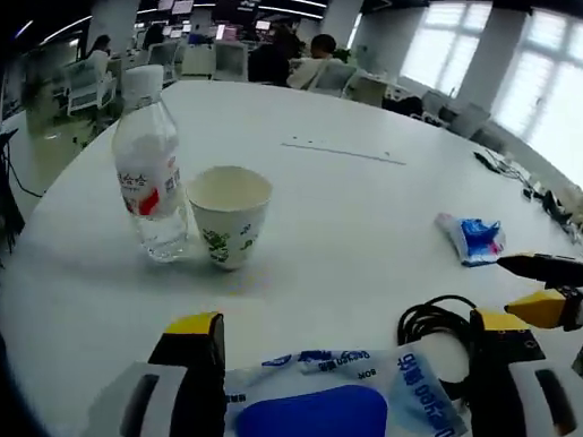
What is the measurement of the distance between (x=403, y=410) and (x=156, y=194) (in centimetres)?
25.8

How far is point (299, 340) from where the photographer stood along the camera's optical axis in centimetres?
18.9

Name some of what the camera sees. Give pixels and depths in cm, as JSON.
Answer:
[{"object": "white bench", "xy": [327, 206], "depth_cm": 33.9}]

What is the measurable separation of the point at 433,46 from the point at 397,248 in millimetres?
4258

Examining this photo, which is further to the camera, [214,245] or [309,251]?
[309,251]

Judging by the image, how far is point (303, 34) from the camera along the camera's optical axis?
4758mm

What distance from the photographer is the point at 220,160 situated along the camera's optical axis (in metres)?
0.386

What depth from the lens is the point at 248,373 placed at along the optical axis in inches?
6.00

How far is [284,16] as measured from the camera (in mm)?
4452

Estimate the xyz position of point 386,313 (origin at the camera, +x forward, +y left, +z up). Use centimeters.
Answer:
(21.7, -9.3, -9.8)

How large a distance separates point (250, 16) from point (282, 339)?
11.477ft

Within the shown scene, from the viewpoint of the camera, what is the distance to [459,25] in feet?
6.613

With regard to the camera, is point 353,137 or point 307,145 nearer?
point 307,145

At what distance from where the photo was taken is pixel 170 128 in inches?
6.40

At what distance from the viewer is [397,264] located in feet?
0.888

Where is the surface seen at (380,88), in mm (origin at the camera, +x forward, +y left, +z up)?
(2677, -1114, 1732)

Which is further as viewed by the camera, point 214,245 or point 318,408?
point 214,245

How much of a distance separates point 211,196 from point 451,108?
289.8 cm
